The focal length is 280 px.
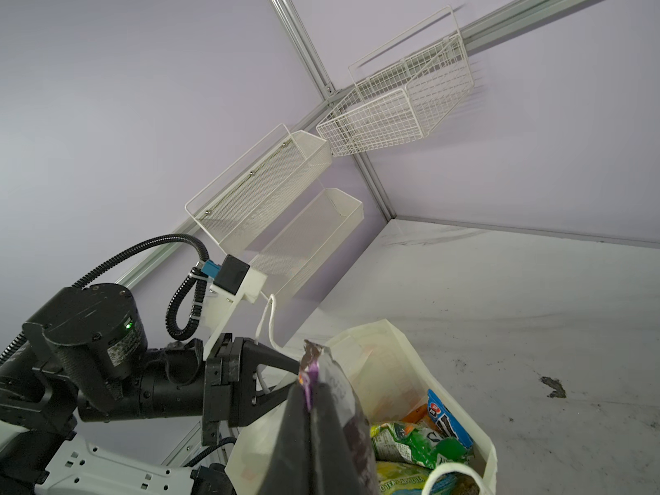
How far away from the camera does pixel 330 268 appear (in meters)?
0.86

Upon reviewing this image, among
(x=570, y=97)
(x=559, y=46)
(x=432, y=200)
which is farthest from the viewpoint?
(x=432, y=200)

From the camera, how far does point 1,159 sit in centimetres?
44.5

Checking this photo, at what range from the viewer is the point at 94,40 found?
486 millimetres

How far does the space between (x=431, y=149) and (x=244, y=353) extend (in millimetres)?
620

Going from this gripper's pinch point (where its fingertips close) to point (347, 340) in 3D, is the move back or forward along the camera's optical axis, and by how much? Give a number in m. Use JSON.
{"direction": "forward", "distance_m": 0.205}

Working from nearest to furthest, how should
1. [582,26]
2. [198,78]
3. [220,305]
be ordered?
[220,305], [582,26], [198,78]

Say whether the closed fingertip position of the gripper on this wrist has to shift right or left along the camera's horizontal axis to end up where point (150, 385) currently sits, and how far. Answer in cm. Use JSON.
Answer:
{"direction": "left", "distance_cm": 14.7}

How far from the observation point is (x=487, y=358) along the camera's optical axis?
492 millimetres

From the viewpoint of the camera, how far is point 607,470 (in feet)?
1.14

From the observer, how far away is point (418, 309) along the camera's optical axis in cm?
63.1

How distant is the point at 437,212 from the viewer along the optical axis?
0.81 meters

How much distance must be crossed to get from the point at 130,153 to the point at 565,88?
779 mm

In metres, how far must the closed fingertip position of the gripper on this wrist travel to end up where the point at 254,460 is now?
0.24

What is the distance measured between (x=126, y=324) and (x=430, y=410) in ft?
1.17

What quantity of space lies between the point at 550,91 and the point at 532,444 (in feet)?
1.56

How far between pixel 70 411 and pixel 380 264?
69.0 cm

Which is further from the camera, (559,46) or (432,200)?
(432,200)

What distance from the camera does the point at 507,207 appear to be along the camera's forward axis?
646 millimetres

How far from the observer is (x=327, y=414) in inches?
3.08

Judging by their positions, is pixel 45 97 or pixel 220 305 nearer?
pixel 220 305

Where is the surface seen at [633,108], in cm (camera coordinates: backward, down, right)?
(-40.7, -17.7, 40.8)

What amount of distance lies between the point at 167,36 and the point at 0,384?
62.9 cm

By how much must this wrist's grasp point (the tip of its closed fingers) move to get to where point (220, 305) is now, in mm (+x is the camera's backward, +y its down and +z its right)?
(-166, 5, -97)

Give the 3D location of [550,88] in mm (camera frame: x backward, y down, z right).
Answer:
(-450, -230, 336)

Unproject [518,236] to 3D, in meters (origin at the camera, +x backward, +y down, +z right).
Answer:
(-0.630, -0.024, 0.400)

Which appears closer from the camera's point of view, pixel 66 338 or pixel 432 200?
pixel 66 338
